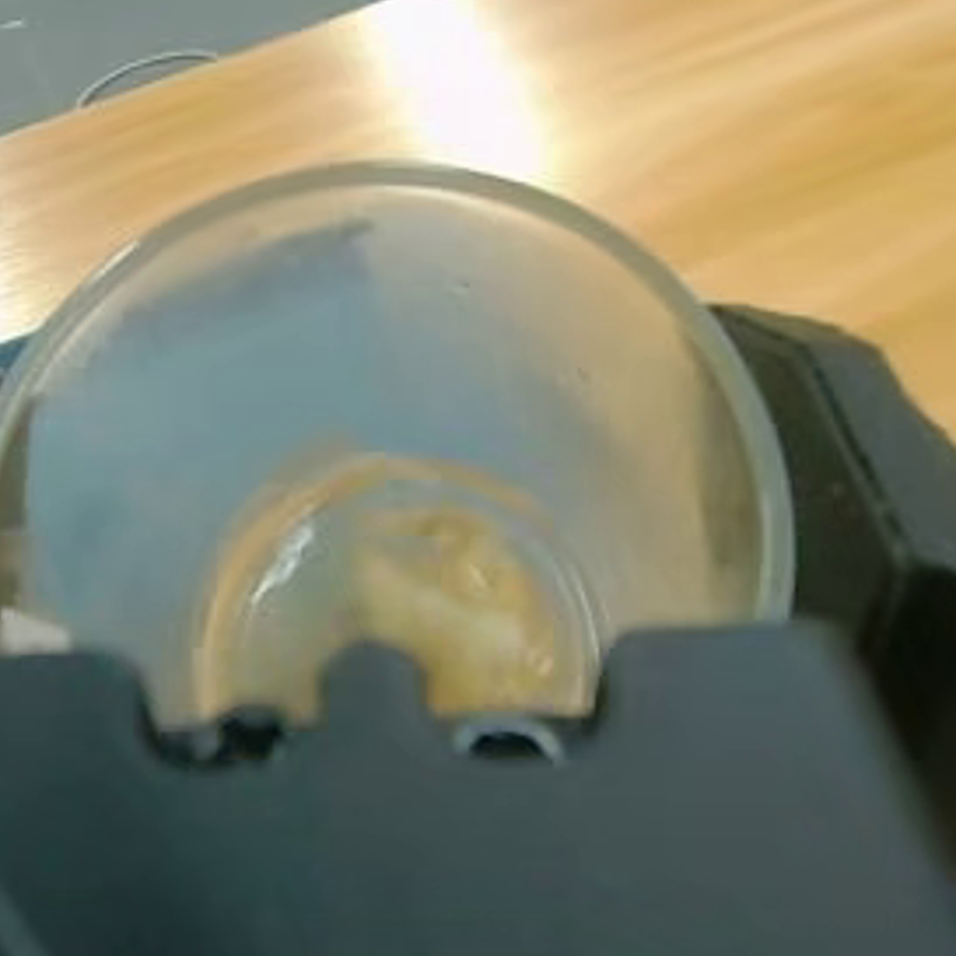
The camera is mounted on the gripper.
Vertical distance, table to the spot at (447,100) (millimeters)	0
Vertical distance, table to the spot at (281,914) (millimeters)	193
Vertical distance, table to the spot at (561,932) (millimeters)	193
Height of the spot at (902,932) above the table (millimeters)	192
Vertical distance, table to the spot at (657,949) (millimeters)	193
